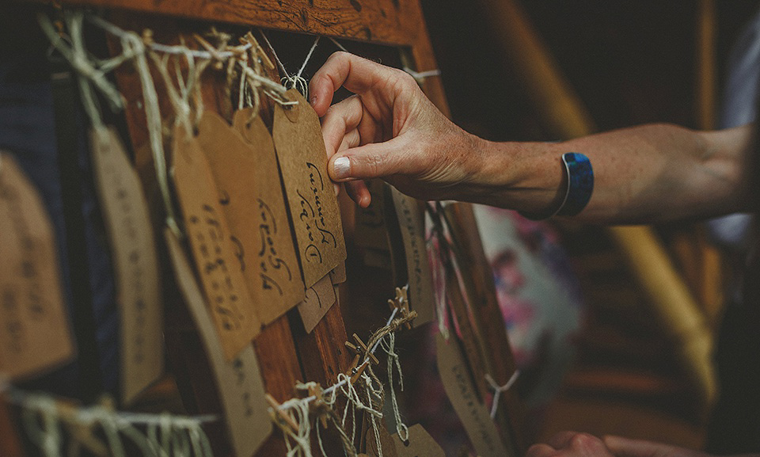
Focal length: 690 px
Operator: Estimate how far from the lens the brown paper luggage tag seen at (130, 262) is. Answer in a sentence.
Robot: Measured from the camera, the brown paper luggage tag seen at (130, 262) is 32.1 cm away.
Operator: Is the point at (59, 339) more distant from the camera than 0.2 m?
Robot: yep
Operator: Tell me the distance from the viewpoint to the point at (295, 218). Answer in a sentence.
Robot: The point at (295, 218) lies at roughly 41.4 cm from the camera.
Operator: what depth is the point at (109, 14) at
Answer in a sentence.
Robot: Relative to the camera, the point at (109, 14) sits at a depth of 33.8 cm.
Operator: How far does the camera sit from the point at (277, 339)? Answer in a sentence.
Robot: In camera coordinates, the point at (277, 339) has a depth of 39.5 cm.
